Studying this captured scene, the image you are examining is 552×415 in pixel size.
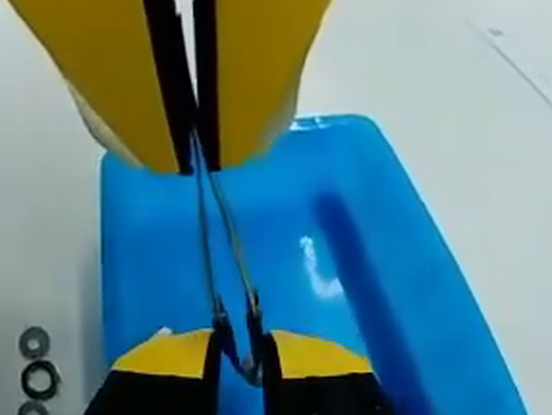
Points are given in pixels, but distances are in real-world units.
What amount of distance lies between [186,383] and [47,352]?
11.1 cm

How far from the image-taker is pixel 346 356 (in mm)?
96

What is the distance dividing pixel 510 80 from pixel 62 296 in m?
0.381

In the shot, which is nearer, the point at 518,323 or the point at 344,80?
the point at 518,323

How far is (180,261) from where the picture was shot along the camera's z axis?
0.188 meters

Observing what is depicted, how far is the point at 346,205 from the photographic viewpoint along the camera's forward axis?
0.679 feet

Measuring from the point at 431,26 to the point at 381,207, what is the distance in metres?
0.285

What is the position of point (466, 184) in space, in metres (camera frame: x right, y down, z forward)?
(0.119, -0.011, 0.236)

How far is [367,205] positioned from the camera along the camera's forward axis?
7.44 inches

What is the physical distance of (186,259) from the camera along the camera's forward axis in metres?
0.189

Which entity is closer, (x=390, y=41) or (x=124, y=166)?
(x=124, y=166)

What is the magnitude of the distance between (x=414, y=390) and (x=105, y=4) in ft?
0.564

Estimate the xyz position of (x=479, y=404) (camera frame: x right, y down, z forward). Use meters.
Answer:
(0.072, 0.071, 0.119)

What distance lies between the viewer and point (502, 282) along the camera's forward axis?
0.194 metres

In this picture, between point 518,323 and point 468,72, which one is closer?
point 518,323

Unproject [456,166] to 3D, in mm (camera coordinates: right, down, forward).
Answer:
(116, -23, 244)

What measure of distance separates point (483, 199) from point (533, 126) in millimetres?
111

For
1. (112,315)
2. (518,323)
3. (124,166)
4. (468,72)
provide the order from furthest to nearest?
(468,72) > (518,323) > (124,166) > (112,315)

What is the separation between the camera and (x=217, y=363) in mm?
102

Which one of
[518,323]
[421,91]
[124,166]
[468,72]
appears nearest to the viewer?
[124,166]

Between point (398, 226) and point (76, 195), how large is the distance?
168 millimetres

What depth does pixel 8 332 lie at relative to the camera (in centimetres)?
15.6

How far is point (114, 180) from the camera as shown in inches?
6.04
